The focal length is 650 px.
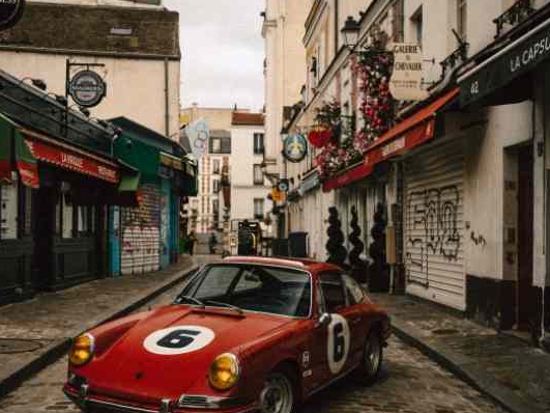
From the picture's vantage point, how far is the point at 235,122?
206 ft

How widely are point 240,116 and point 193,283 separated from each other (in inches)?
2323

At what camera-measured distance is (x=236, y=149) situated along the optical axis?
206ft

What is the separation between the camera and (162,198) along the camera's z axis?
24102mm

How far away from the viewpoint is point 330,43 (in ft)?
85.4

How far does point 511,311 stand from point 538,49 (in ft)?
16.1

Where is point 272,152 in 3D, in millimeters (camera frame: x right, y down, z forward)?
(-163, -3965, 47949)

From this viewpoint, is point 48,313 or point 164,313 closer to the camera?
point 164,313

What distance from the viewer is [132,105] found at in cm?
2924

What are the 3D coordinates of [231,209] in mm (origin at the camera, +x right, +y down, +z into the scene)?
(-4160, 251, 62305)

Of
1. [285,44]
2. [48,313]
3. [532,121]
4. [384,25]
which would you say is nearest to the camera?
[532,121]

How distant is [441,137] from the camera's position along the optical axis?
11.6m

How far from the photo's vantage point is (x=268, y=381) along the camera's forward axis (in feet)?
15.6

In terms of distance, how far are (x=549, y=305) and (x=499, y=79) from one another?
2964 millimetres

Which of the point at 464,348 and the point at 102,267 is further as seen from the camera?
the point at 102,267

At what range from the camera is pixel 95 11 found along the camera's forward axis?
3030cm

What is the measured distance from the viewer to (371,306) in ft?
22.6

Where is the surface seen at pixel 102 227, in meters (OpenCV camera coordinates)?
(-4.82, 0.59, 18.02)

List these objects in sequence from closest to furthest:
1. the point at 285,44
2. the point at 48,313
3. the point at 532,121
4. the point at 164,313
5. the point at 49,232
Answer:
1. the point at 164,313
2. the point at 532,121
3. the point at 48,313
4. the point at 49,232
5. the point at 285,44

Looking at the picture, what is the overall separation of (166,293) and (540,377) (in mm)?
10446

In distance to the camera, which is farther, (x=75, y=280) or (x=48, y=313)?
(x=75, y=280)

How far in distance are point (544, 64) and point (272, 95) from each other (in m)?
38.8

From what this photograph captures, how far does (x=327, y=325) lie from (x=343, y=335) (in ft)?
1.23
